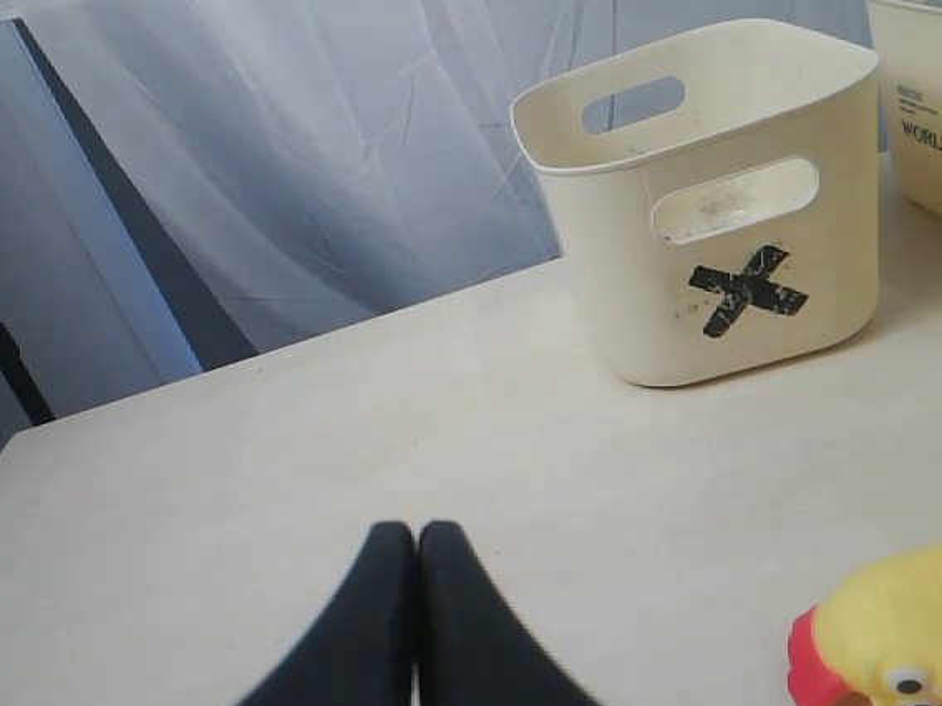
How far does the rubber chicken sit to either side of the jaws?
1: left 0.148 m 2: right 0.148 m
2: right 0.148 m
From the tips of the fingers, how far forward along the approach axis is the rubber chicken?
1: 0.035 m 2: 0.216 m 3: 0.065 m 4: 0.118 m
4: 0.118 m
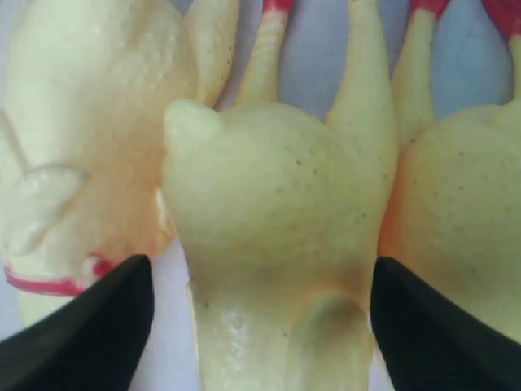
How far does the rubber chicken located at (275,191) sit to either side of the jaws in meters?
right 0.003 m
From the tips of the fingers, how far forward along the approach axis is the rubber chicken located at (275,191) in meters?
0.007 m
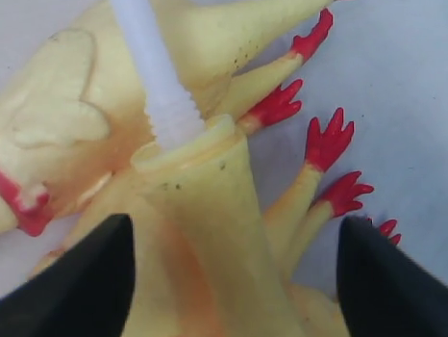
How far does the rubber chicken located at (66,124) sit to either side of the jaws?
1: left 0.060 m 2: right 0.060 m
1: left 0.060 m
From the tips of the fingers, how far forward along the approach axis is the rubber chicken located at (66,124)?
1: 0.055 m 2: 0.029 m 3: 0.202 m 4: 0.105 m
1: 0.055 m
